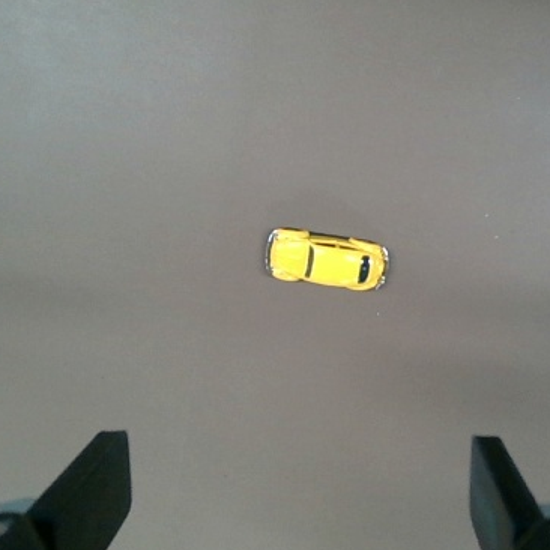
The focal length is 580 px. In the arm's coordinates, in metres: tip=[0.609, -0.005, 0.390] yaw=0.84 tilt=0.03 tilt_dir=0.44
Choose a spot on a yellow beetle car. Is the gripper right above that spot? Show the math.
Yellow beetle car: at (301, 256)
Going straight down, the gripper lands at: (318, 253)
Offset right in the image ≈ -0.015 m
Offset up in the image ≈ -0.003 m
Image right, in the arm's axes = (cos(yaw), sin(yaw)) = (cos(0.84), sin(0.84)) = (0.667, 0.745)
Image up, in the arm's axes = (-sin(yaw), cos(yaw)) = (-0.745, 0.667)
Move = offset right × image right + offset up × image up = -0.015 × (0.667, 0.745) + (-0.003) × (-0.745, 0.667) = (-0.008, -0.013) m
Target = tip + move = (0.609, -0.005) + (-0.008, -0.013) = (0.601, -0.018) m
Distance to move = √((-0.008)² + (-0.013)²) = 0.015 m
Lined up (within 0.02 m)? 0.015 < 0.02, so yes
